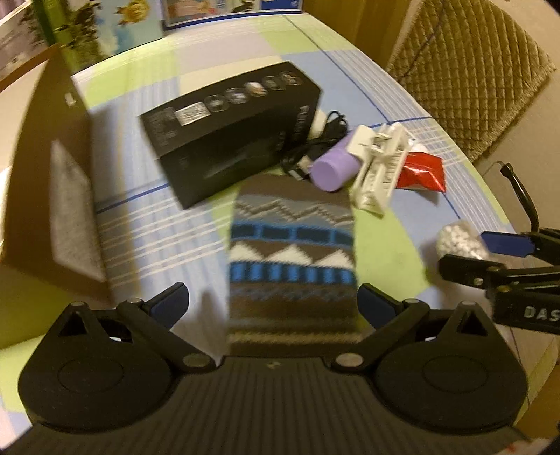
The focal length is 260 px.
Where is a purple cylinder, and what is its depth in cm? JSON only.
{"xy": [337, 166], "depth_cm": 19.2}
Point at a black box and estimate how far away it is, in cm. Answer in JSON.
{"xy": [214, 136], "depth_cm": 15.3}
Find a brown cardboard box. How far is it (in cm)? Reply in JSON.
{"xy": [51, 263], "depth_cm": 10.1}
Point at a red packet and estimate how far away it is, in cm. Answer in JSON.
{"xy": [422, 169], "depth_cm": 20.9}
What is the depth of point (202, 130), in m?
0.147
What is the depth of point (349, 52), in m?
0.349
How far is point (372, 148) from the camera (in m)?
0.193
